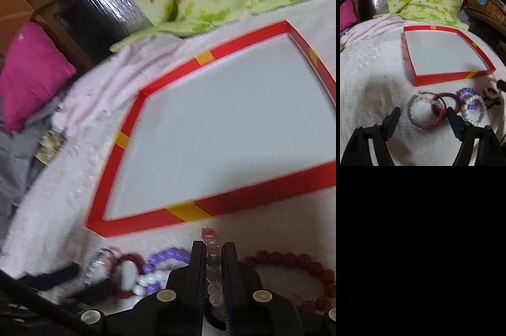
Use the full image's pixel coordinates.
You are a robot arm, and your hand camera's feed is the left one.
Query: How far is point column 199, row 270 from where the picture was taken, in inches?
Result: about 4 in
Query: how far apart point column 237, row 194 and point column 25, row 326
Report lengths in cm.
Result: about 18 cm
